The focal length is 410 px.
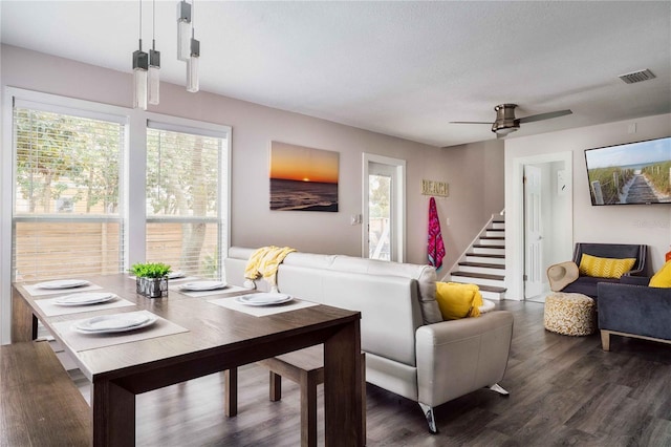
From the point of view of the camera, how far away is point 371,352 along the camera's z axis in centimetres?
240

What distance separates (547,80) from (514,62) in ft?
1.95

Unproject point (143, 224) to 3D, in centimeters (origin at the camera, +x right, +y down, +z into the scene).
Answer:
(-169, 0, 355)

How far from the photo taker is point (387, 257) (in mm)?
5820

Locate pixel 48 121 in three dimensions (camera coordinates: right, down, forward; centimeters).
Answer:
(-220, -78, 310)

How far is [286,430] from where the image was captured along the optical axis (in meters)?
2.13

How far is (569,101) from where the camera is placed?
13.8 feet

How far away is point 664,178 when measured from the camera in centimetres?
446

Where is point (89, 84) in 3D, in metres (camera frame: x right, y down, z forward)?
(-1.99, -1.12, 3.28)

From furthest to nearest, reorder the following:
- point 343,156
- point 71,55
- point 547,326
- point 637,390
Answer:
1. point 343,156
2. point 547,326
3. point 71,55
4. point 637,390

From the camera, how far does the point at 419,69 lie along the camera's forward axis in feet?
11.1

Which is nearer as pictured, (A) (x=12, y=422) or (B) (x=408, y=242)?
(A) (x=12, y=422)

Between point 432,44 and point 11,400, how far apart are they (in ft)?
9.96

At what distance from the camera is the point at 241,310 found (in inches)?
62.9

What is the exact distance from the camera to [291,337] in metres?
1.35

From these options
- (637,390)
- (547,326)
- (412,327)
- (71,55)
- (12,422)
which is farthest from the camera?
(547,326)

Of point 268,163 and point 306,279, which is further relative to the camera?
point 268,163

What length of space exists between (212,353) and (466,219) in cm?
655

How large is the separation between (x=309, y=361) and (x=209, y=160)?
273cm

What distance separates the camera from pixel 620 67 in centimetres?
331

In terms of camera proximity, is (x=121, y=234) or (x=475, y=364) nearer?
(x=475, y=364)

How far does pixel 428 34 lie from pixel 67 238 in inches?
123

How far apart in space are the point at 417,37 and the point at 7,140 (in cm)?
300
